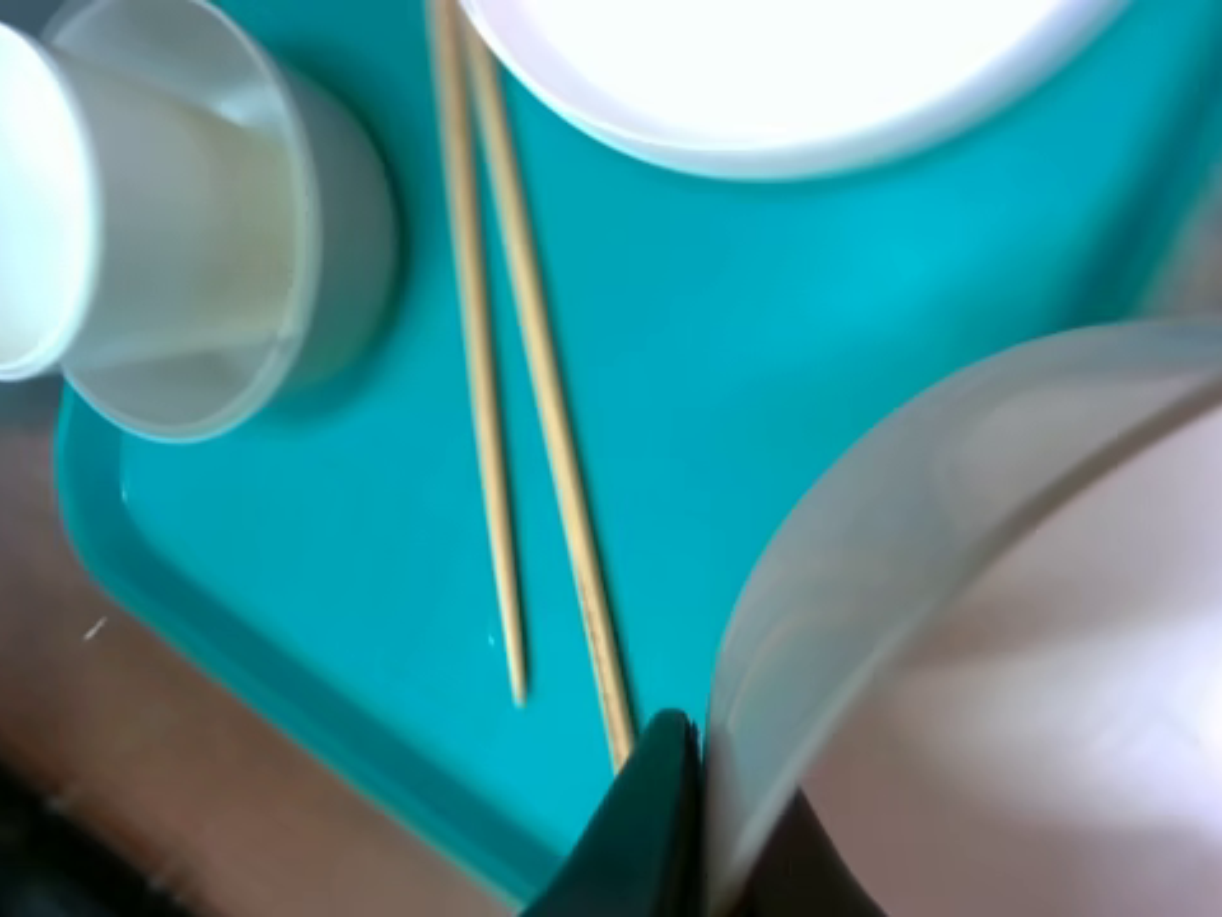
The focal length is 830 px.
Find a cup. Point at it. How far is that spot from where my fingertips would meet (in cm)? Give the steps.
Where the fingertips would meet: at (701, 758), depth ≈ 9.5 cm
Cup: at (95, 217), depth ≈ 17.2 cm
Ahead = object depth − fingertip depth = 17.2 − 9.5 = 7.7 cm
Right of the fingertips ≈ -12.8 cm
Down from the fingertips ≈ -8.5 cm
Straight-line distance = √(ahead² + right² + down²) = √(7.7² + (-12.8)² + (-8.5)²) = 17.2 cm
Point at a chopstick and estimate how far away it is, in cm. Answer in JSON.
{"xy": [459, 174], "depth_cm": 23.6}
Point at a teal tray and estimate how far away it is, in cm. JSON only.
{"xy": [770, 306], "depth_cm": 21.4}
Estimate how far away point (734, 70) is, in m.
0.20
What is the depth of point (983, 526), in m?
0.07
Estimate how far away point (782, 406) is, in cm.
21.6
